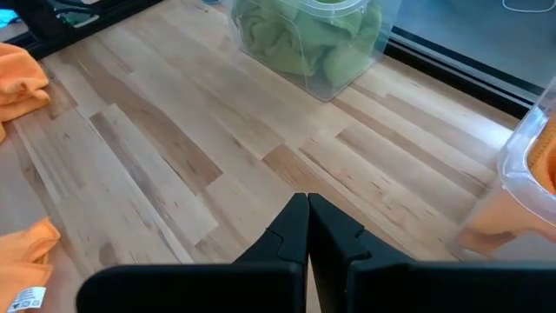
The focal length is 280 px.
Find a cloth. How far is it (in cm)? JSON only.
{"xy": [301, 43], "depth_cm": 35.0}
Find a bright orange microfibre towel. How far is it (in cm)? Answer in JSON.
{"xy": [26, 246], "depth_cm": 29.0}
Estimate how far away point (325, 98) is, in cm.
40.9
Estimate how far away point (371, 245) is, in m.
0.066
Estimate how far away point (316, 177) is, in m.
0.339
